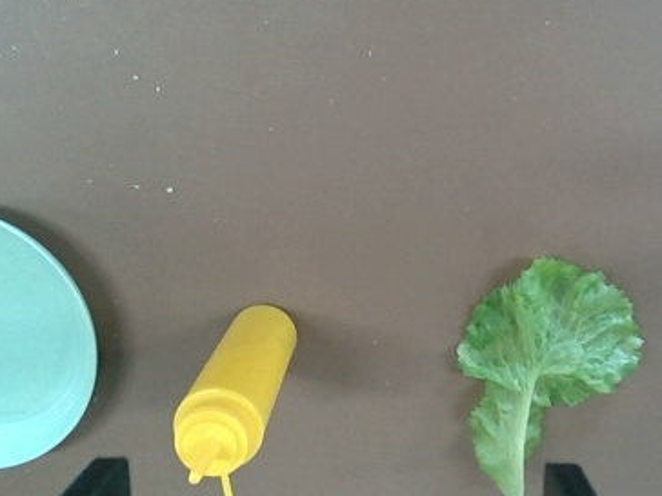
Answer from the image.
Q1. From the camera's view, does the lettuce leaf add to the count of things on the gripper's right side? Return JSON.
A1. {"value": "yes"}

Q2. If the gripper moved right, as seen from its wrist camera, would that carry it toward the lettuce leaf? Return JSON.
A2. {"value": "yes"}

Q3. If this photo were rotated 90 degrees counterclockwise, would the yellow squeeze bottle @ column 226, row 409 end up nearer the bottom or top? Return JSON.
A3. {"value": "bottom"}

